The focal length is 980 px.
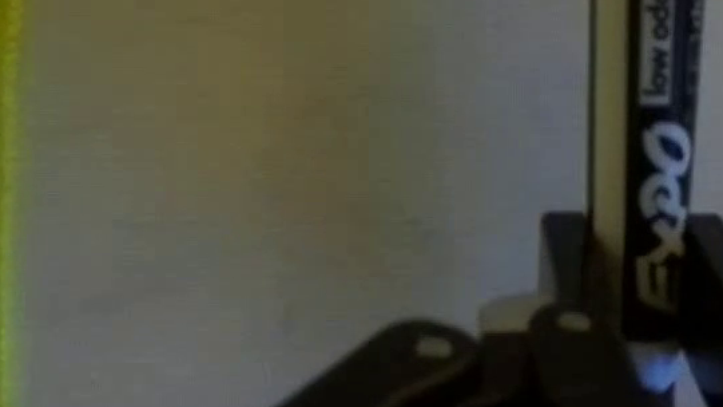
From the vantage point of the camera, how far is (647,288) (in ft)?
0.493

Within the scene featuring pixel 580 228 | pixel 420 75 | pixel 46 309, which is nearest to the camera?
pixel 580 228

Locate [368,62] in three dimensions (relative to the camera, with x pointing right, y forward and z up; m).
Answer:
(0.001, 0.190, 0.027)

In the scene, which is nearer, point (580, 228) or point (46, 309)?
point (580, 228)

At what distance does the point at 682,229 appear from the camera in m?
0.148

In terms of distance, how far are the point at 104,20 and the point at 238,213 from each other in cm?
4.5

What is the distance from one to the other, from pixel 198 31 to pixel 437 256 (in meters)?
0.065

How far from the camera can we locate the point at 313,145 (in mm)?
195

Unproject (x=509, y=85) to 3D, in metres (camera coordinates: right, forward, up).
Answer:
(0.029, 0.188, 0.023)

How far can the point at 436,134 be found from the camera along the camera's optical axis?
0.631 feet

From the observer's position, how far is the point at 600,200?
15.0 cm

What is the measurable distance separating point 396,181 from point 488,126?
0.021m

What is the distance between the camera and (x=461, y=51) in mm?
187

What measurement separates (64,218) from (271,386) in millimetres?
54

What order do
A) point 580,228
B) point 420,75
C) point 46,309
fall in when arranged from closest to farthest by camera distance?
point 580,228 → point 420,75 → point 46,309

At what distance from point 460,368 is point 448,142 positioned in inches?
3.22

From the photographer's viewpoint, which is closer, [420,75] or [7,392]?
[420,75]

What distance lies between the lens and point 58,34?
0.194 m

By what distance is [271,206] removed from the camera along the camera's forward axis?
19.9 centimetres

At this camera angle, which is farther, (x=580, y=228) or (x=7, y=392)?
(x=7, y=392)

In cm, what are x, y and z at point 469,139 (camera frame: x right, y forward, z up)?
(2.1, 19.2, 1.3)

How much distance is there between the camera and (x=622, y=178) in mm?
145

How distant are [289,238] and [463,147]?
4.0 centimetres
